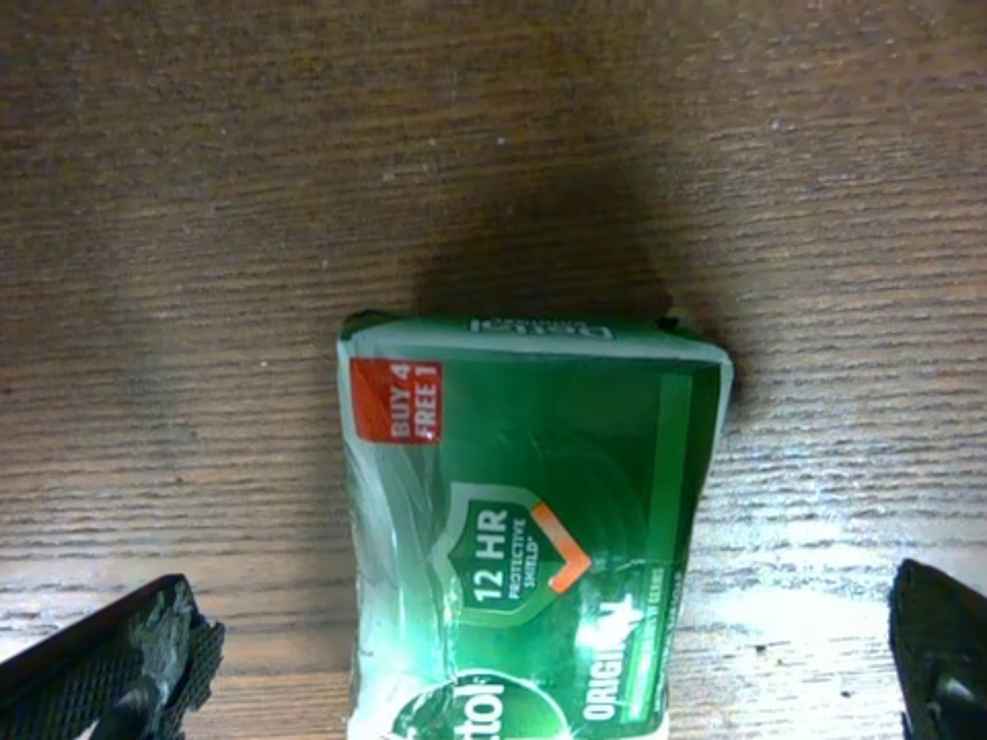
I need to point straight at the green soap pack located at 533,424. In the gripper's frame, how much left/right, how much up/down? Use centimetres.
0.3 centimetres to the right / 2.7 centimetres up.
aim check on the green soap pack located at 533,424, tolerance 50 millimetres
Yes.
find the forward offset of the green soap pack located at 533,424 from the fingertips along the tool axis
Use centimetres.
0.7 centimetres.
